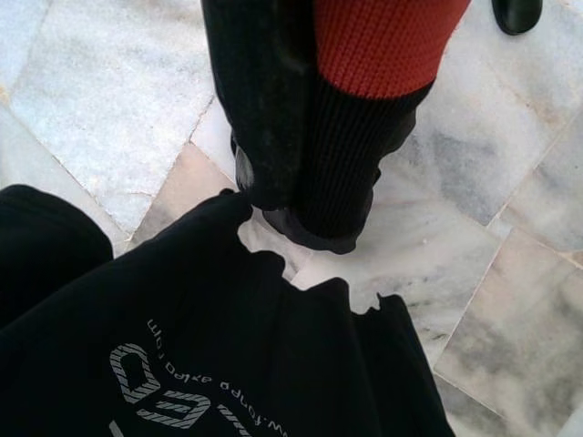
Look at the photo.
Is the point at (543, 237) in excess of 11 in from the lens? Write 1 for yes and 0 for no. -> 1
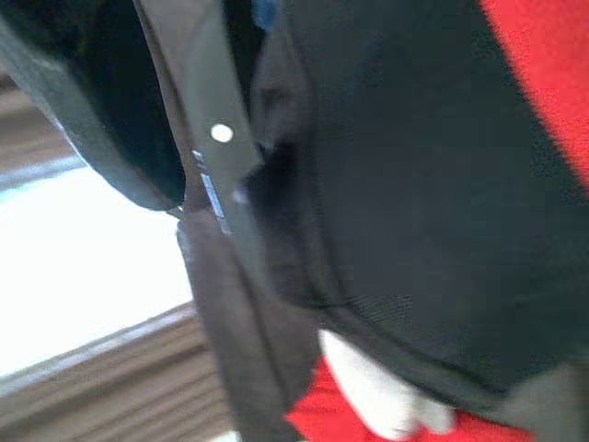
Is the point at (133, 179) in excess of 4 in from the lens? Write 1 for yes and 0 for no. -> 0
